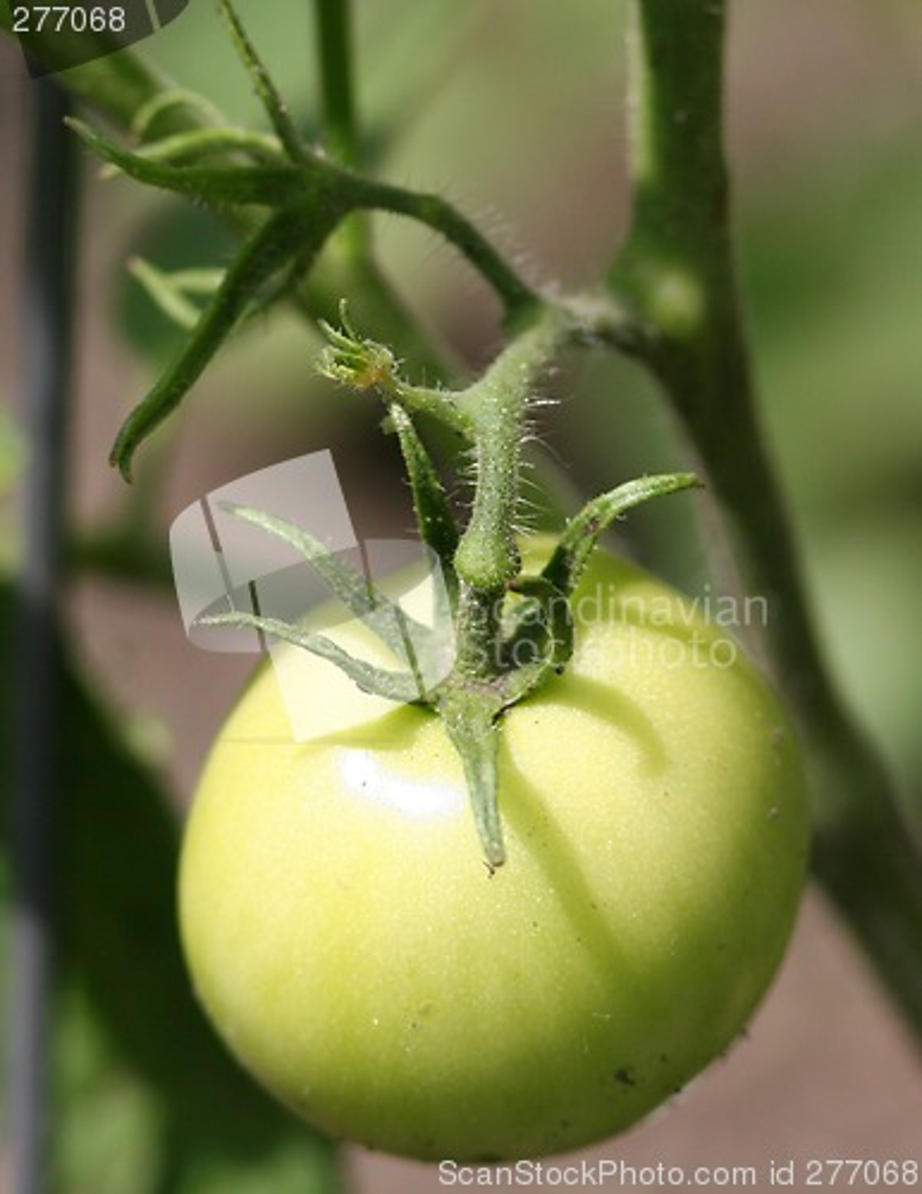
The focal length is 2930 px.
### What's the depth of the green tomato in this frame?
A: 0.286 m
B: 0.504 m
A

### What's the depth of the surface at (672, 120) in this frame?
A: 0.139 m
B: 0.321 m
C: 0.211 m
B

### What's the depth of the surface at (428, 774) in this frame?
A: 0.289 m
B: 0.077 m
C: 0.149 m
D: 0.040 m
A

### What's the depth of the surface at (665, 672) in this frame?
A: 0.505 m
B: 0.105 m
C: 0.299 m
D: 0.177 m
C

